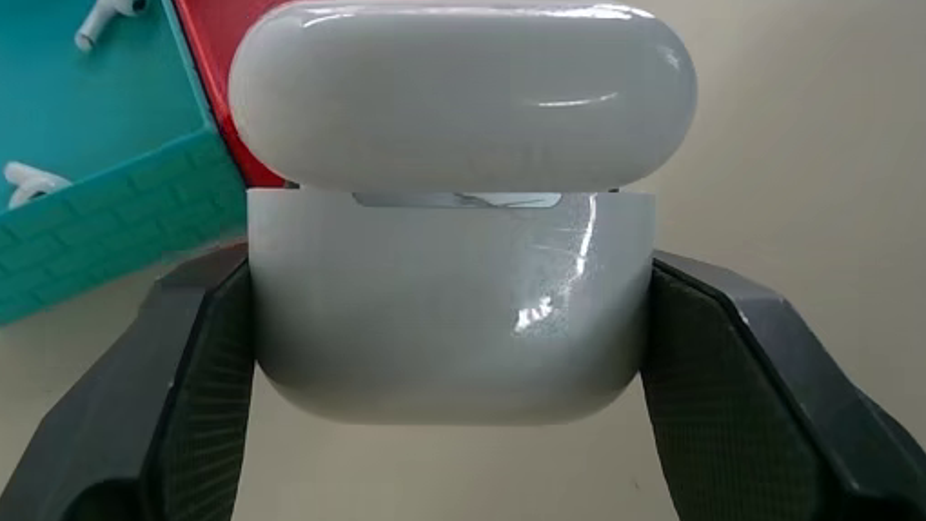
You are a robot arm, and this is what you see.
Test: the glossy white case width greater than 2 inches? no
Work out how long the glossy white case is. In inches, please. 1.9 inches
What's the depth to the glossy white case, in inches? 3.3 inches
